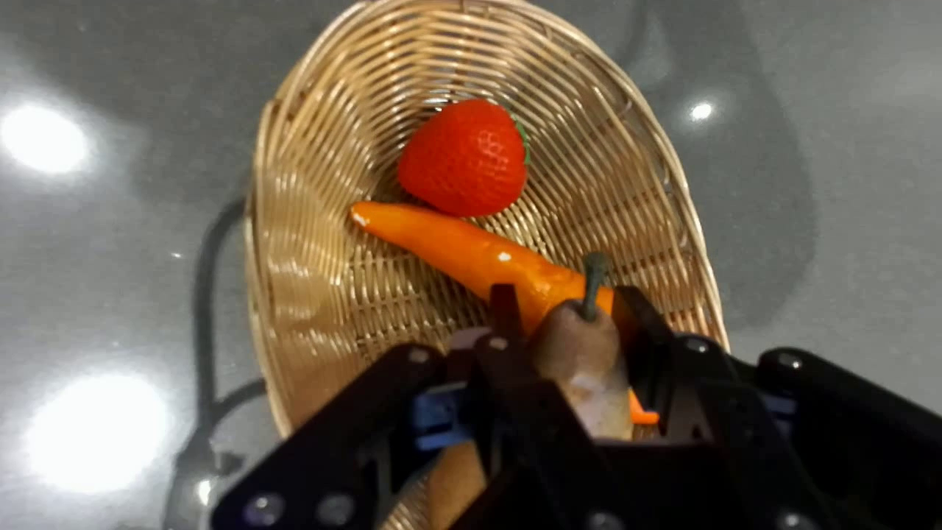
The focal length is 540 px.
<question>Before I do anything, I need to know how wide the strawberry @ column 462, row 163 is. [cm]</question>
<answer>4.4cm</answer>
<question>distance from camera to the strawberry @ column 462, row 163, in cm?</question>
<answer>19.1cm</answer>
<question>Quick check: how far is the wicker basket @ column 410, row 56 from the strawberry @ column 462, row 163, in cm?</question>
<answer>4.3cm</answer>
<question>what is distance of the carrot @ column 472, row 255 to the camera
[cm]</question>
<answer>20.0cm</answer>
